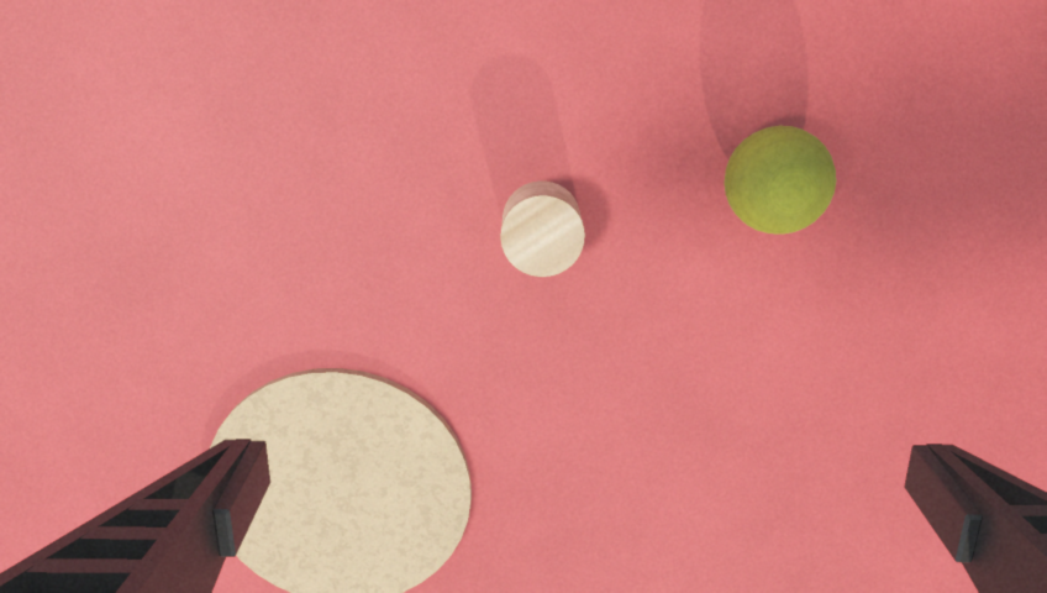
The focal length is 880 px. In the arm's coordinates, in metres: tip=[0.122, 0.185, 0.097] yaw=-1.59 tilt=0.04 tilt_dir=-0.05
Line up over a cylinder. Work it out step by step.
Cylinder: pixel (542, 229)
Going straight down, the gripper lands at: (557, 226)
Error right in the picture ~ -0.005 m
Error up in the picture ~ -0.001 m
Picture right, in the arm's axes = (cos(yaw), sin(yaw)) = (cos(-1.59), sin(-1.59)) = (-0.019, -1.000)
Picture up, in the arm's axes = (-sin(yaw), cos(yaw)) = (1.000, -0.019)
Move = error right * picture right + error up * picture up = -0.005 * (-0.019, -1.000) + (-0.001) * (1.000, -0.019) = (-0.001, 0.005) m
Target = tip + move = (0.122, 0.185) + (-0.001, 0.005) = (0.121, 0.190) m
Distance to move = sqrt((-0.001)**2 + 0.005**2) = 0.005 m
Lined up before the move (within 0.02 m)? 0.005 < 0.02, so yes
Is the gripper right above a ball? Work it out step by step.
Ball: pixel (779, 179)
Going straight down, the gripper lands at: (557, 226)
Error right in the picture ~ 0.065 m
Error up in the picture ~ 0.017 m
Picture right, in the arm's axes = (cos(yaw), sin(yaw)) = (cos(-1.59), sin(-1.59)) = (-0.019, -1.000)
Picture up, in the arm's axes = (-sin(yaw), cos(yaw)) = (1.000, -0.019)
Move = error right * picture right + error up * picture up = 0.065 * (-0.019, -1.000) + 0.017 * (1.000, -0.019) = (0.016, -0.065) m
Target = tip + move = (0.122, 0.185) + (0.016, -0.065) = (0.138, 0.120) m
Distance to move = sqrt(0.016**2 + (-0.065)**2) = 0.067 m
Lined up (within 0.02 m)? 0.067 >= 0.02, so no
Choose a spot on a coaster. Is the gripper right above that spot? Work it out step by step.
Coaster: pixel (351, 483)
Going straight down, the gripper lands at: (557, 226)
Error right in the picture ~ -0.075 m
Error up in the picture ~ -0.103 m
Picture right, in the arm's axes = (cos(yaw), sin(yaw)) = (cos(-1.59), sin(-1.59)) = (-0.019, -1.000)
Picture up, in the arm's axes = (-sin(yaw), cos(yaw)) = (1.000, -0.019)
Move = error right * picture right + error up * picture up = -0.075 * (-0.019, -1.000) + (-0.103) * (1.000, -0.019) = (-0.102, 0.077) m
Target = tip + move = (0.122, 0.185) + (-0.102, 0.077) = (0.020, 0.262) m
Distance to move = sqrt((-0.102)**2 + 0.077**2) = 0.128 m
Lined up (within 0.02 m)? 0.128 >= 0.02, so no
